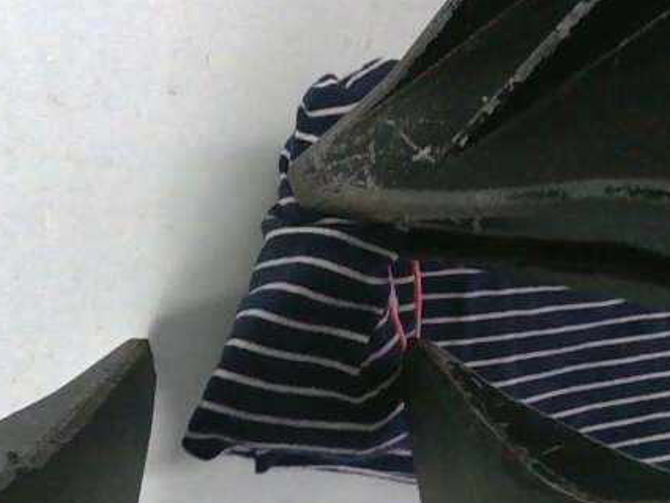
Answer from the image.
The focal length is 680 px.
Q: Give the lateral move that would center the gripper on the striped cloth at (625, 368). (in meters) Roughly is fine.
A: 0.10m right
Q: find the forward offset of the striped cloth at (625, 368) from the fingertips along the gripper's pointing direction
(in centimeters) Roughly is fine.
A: 3cm
